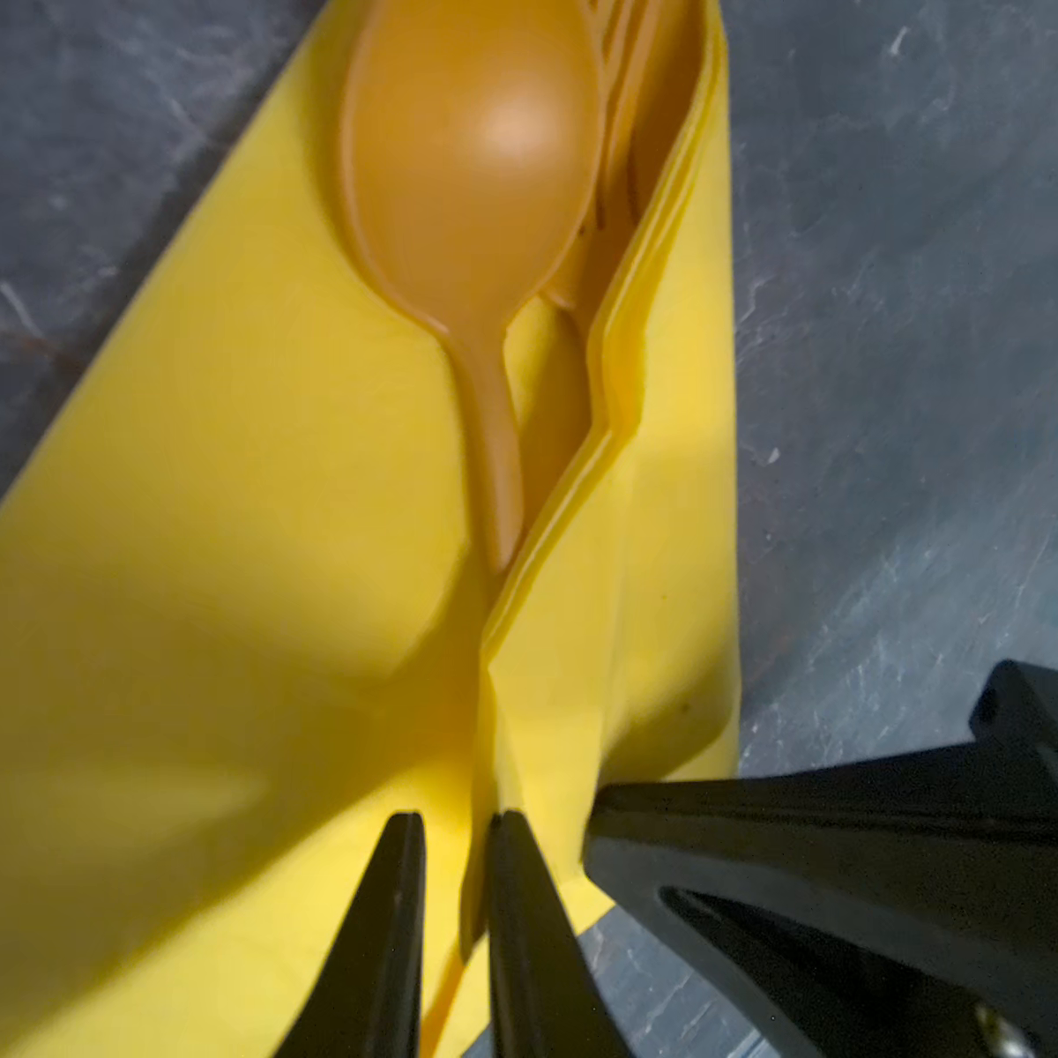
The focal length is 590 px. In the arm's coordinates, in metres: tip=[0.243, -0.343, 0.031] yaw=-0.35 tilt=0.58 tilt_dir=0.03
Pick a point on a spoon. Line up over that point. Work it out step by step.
Spoon: pixel (472, 156)
Going straight down, the gripper lands at: (403, 794)
Offset right in the picture ≈ 0.008 m
Offset up in the picture ≈ 0.095 m
Picture right, in the arm's axes = (cos(yaw), sin(yaw)) = (cos(-0.35), sin(-0.35)) = (0.939, -0.343)
Picture up, in the arm's axes = (-sin(yaw), cos(yaw)) = (0.343, 0.939)
Move = offset right × picture right + offset up × picture up = 0.008 × (0.939, -0.343) + 0.095 × (0.343, 0.939) = (0.040, 0.086) m
Goal = tip + move = (0.243, -0.343) + (0.040, 0.086) = (0.283, -0.257) m
Length of the move = √(0.040² + 0.086²) = 0.095 m
Lined up already (within 0.02 m)? 0.095 ≥ 0.02, so no
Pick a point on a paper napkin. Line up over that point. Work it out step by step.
Paper napkin: pixel (145, 641)
Going straight down, the gripper lands at: (403, 794)
Offset right in the picture ≈ -0.038 m
Offset up in the picture ≈ 0.036 m
Picture right, in the arm's axes = (cos(yaw), sin(yaw)) = (cos(-0.35), sin(-0.35)) = (0.939, -0.343)
Picture up, in the arm's axes = (-sin(yaw), cos(yaw)) = (0.343, 0.939)
Move = offset right × picture right + offset up × picture up = -0.038 × (0.939, -0.343) + 0.036 × (0.343, 0.939) = (-0.023, 0.047) m
Goal = tip + move = (0.243, -0.343) + (-0.023, 0.047) = (0.220, -0.296) m
Length of the move = √((-0.023)² + 0.047²) = 0.052 m
Lined up already (within 0.02 m)? 0.052 ≥ 0.02, so no
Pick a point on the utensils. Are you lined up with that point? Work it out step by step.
Utensils: pixel (623, 167)
Going straight down, the gripper lands at: (403, 794)
Offset right in the picture ≈ 0.036 m
Offset up in the picture ≈ 0.098 m
Picture right, in the arm's axes = (cos(yaw), sin(yaw)) = (cos(-0.35), sin(-0.35)) = (0.939, -0.343)
Picture up, in the arm's axes = (-sin(yaw), cos(yaw)) = (0.343, 0.939)
Move = offset right × picture right + offset up × picture up = 0.036 × (0.939, -0.343) + 0.098 × (0.343, 0.939) = (0.067, 0.080) m
Goal = tip + move = (0.243, -0.343) + (0.067, 0.080) = (0.310, -0.263) m
Length of the move = √(0.067² + 0.080²) = 0.104 m
Lined up (within 0.02 m)? 0.104 ≥ 0.02, so no
